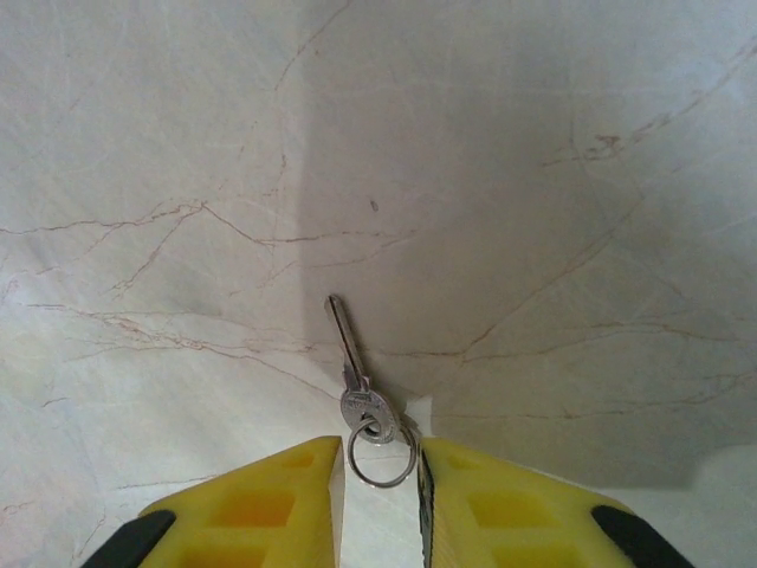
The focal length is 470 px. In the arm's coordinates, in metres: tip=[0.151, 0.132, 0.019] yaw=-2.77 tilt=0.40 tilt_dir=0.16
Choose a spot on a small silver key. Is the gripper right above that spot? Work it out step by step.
Small silver key: at (351, 361)
Where the gripper would land: (396, 433)
Gap right in the picture ≈ -0.010 m
Gap up in the picture ≈ 0.015 m
Picture right, in the arm's axes = (cos(yaw), sin(yaw)) = (cos(-2.77), sin(-2.77)) = (-0.932, -0.363)
Picture up, in the arm's axes = (-sin(yaw), cos(yaw)) = (0.363, -0.932)
Move = gap right × picture right + gap up × picture up = -0.010 × (-0.932, -0.363) + 0.015 × (0.363, -0.932) = (0.015, -0.010) m
New position = tip + move = (0.151, 0.132) + (0.015, -0.010) = (0.166, 0.122) m
Length of the move = √(0.015² + (-0.010)²) = 0.018 m
Lined up (within 0.02 m)? 0.018 < 0.02, so yes
